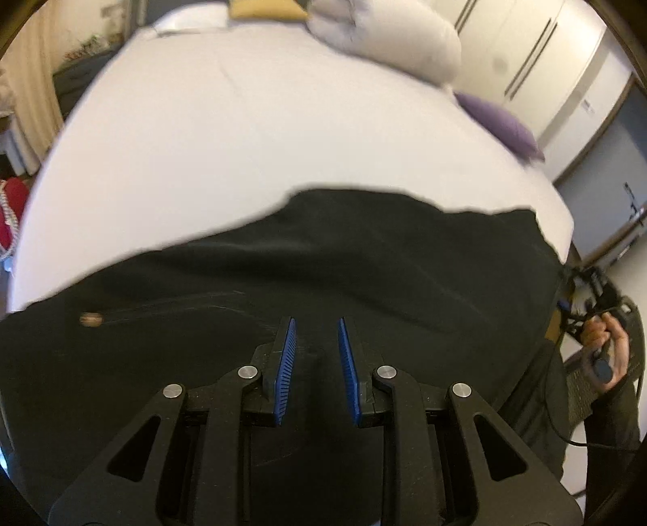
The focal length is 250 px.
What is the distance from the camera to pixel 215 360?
131 millimetres

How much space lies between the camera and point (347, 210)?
0.22 m

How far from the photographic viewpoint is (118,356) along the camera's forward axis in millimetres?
111

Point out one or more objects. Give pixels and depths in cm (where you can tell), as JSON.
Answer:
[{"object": "yellow pillow", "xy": [263, 10]}, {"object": "metal rivet", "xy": [90, 320]}, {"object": "wardrobe", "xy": [545, 52]}, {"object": "rolled white duvet", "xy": [387, 40]}, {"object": "white bed", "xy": [243, 142], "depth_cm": 28.0}, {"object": "purple pillow", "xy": [501, 121], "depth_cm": 60.8}]

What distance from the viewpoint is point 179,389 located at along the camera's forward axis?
0.06 meters

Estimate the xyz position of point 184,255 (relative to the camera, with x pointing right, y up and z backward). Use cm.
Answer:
(-9.1, 0.3, -15.8)

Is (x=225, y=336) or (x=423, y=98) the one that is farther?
(x=423, y=98)

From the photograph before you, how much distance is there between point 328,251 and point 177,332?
0.397 feet

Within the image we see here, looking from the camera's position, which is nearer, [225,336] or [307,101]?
[225,336]

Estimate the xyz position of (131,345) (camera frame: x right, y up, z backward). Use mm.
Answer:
(-114, -53, -118)

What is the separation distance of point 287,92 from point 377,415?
1.606 feet

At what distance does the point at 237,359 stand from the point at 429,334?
144 millimetres

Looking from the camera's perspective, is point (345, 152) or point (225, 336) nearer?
point (225, 336)

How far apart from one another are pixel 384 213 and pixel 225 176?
167mm

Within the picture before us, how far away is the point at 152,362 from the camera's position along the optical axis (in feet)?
0.39

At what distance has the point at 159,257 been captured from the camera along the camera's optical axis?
0.499 ft

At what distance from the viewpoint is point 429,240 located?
23.2 cm

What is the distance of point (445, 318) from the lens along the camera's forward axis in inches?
7.56
